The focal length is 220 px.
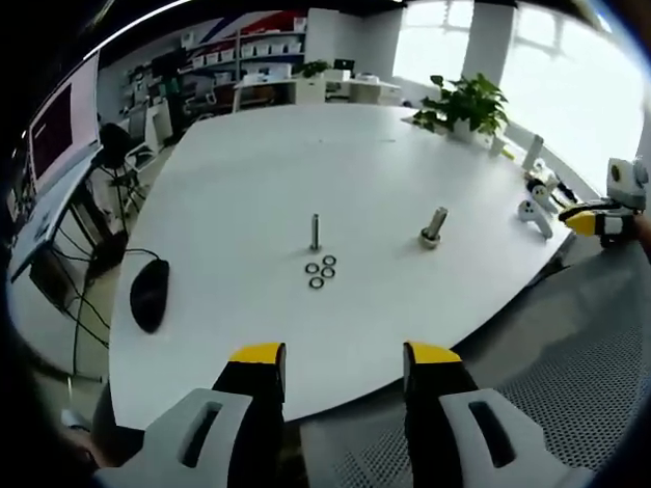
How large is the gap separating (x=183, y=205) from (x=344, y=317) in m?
0.389

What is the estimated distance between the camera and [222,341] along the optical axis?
218mm

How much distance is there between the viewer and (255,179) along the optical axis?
0.446 meters

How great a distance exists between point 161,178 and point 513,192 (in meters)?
1.088

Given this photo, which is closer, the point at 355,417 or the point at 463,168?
the point at 355,417

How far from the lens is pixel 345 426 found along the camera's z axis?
0.514 ft

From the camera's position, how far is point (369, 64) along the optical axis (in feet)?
12.037

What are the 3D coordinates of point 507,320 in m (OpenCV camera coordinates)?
(0.280, 0.119, 0.238)

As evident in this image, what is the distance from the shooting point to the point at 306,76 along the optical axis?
8.381 ft

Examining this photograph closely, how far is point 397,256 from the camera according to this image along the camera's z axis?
0.312 meters

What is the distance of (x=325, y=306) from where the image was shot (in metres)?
0.257

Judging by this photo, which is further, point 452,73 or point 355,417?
point 452,73

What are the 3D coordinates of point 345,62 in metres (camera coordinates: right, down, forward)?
(0.268, -3.081, 2.778)

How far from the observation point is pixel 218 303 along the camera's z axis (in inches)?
9.88

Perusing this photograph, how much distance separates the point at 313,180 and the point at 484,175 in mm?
563

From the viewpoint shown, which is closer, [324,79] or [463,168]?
[463,168]

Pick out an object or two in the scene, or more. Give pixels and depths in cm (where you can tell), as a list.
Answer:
- thin threaded stud (315, 231): 29.5 cm
- potted plant (467, 104): 63.0 cm
- white table (253, 169): 47.8 cm
- black mouse (151, 294)
- thicker bolt (433, 229): 30.5 cm

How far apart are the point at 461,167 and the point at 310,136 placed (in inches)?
19.30
